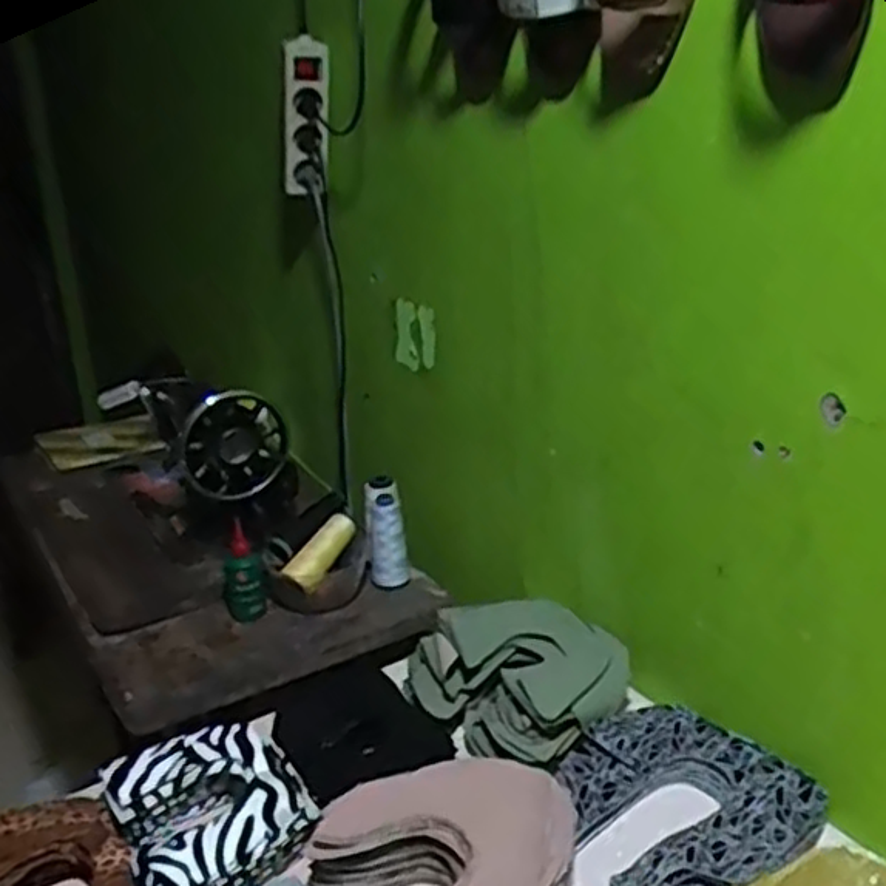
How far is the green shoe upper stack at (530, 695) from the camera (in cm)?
87.7
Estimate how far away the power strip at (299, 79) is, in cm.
112.6
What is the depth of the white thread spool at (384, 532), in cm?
113.9
